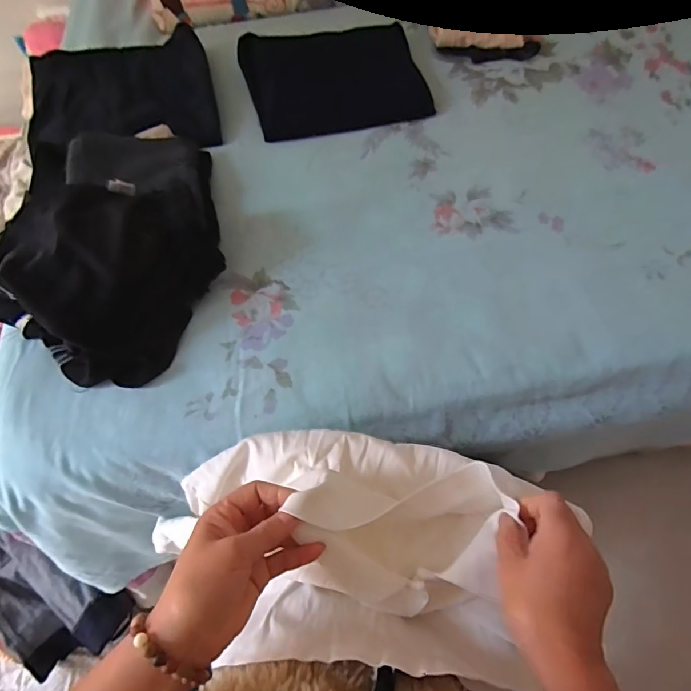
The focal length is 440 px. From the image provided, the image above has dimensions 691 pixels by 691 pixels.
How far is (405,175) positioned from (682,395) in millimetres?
493

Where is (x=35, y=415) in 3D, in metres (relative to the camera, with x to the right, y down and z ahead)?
(-0.358, 0.081, 0.511)

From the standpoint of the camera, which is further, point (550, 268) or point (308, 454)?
point (550, 268)

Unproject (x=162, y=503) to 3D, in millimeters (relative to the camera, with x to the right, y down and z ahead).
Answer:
(-219, 189, 528)

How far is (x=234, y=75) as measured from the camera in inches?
31.62

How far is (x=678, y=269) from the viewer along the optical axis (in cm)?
59.4

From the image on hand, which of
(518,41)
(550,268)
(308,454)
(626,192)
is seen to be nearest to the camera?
(308,454)

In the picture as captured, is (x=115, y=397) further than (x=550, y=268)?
No

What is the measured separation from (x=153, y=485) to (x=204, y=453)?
0.262ft

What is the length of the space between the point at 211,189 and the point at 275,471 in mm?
458

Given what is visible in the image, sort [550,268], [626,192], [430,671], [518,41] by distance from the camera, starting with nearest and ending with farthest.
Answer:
[430,671]
[550,268]
[626,192]
[518,41]

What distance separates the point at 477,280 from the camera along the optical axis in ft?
1.948

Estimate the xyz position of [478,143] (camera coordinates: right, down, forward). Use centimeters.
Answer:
(22.4, -34.0, 74.3)

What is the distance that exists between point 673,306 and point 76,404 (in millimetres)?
740

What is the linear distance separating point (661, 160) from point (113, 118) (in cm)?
88.4

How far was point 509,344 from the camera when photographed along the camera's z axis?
0.542 meters

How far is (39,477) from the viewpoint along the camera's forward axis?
492 mm

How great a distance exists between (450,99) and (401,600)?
31.44 inches

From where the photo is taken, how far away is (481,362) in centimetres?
53.1

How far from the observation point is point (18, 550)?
0.695 metres

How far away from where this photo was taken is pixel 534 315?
22.18 inches

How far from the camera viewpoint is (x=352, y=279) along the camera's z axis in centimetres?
60.1

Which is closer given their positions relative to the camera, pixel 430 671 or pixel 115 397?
pixel 430 671
